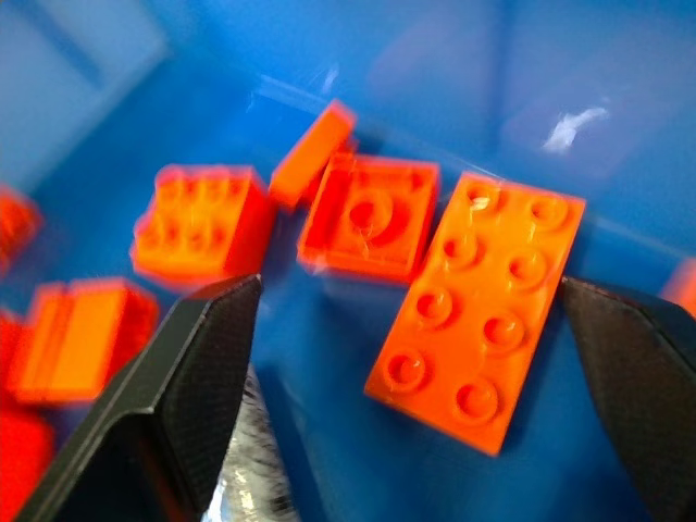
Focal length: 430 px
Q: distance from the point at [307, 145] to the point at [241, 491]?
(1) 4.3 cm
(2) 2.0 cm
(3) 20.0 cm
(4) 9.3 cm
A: (4) 9.3 cm
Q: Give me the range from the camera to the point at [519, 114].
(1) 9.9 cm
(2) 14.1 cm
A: (1) 9.9 cm
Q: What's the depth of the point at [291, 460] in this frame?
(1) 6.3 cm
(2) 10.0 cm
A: (2) 10.0 cm
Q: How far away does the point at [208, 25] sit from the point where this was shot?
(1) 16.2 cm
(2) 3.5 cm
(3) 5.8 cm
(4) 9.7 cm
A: (1) 16.2 cm
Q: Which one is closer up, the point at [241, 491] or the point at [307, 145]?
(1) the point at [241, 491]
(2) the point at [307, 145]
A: (1) the point at [241, 491]
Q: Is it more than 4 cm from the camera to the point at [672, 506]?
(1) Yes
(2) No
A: (1) Yes
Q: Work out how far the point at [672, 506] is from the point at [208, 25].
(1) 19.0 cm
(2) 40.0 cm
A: (1) 19.0 cm
